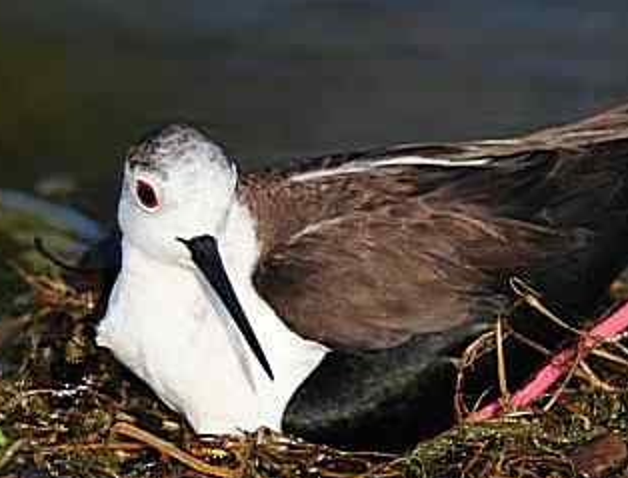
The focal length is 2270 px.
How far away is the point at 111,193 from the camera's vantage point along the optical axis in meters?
6.53

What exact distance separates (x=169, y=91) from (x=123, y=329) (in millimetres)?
2336

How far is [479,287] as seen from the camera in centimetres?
495

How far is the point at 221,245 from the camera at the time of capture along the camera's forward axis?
4.94 metres

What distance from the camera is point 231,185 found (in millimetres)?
4922

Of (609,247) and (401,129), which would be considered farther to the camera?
(401,129)

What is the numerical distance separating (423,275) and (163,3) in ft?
10.6

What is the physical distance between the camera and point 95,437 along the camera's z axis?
4904 millimetres

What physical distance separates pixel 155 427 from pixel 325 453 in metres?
0.45

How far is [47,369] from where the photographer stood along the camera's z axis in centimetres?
525

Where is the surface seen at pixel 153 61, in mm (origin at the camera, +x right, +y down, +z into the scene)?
(-530, -586, 7477)

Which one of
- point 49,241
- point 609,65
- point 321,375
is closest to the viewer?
point 321,375

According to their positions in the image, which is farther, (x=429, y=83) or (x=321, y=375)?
(x=429, y=83)

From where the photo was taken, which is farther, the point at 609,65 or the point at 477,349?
the point at 609,65

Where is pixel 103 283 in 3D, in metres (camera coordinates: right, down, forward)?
(-0.49, 0.10, 5.27)

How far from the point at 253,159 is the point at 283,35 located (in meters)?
1.07

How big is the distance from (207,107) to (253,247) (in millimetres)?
2165

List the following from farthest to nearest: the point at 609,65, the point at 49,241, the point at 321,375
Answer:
1. the point at 609,65
2. the point at 49,241
3. the point at 321,375

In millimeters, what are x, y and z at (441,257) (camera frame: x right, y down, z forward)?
(277, 39, 4950)

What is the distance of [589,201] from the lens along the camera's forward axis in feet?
16.7

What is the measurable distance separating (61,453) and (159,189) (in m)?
0.60

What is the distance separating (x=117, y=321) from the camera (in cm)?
500

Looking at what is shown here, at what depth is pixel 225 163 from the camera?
16.2 feet
